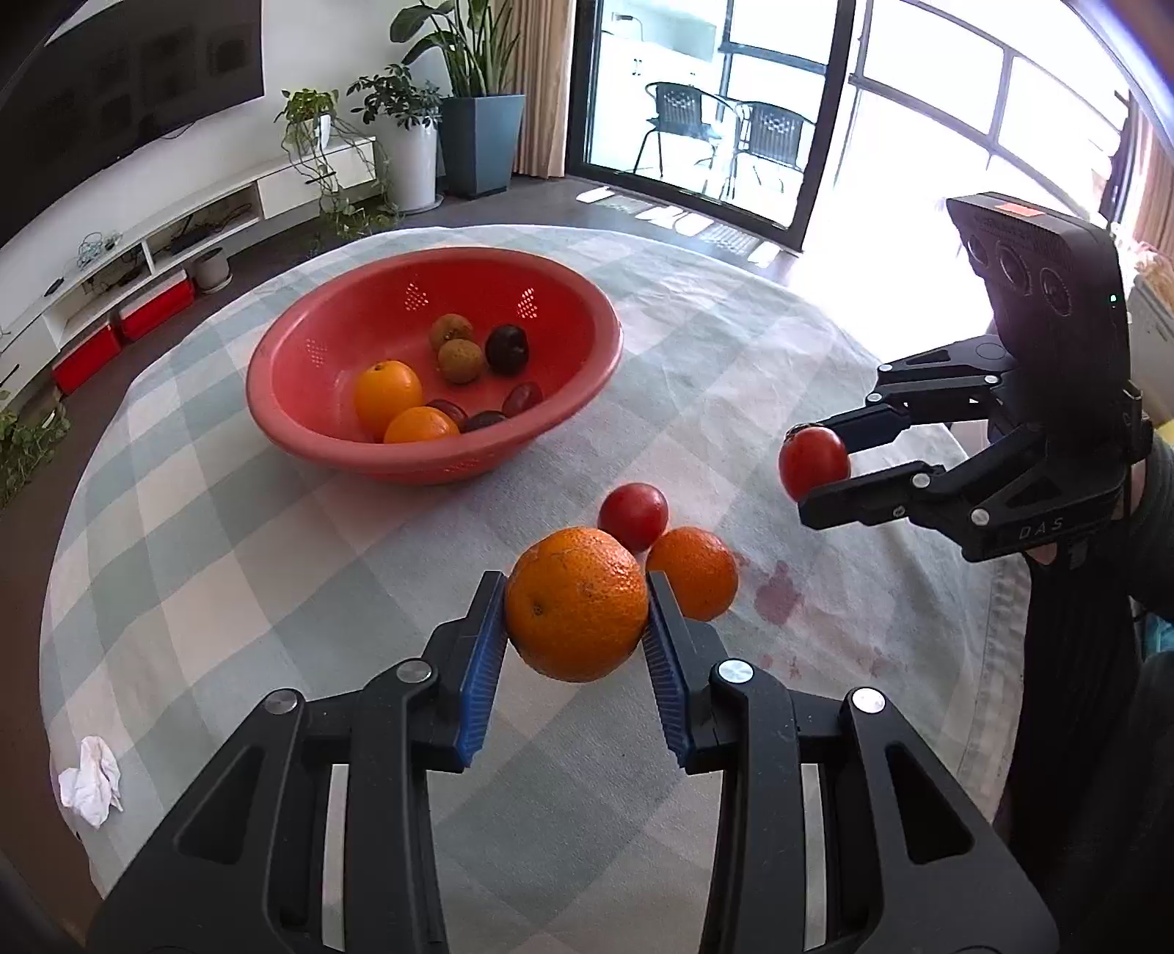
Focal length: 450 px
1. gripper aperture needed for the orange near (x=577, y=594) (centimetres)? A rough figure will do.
3 centimetres.
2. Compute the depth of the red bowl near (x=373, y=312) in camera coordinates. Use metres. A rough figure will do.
0.25 metres.
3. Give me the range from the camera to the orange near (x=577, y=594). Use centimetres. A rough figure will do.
9 centimetres.
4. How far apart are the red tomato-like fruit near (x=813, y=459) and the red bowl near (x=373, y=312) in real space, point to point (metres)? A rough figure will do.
0.26 metres.
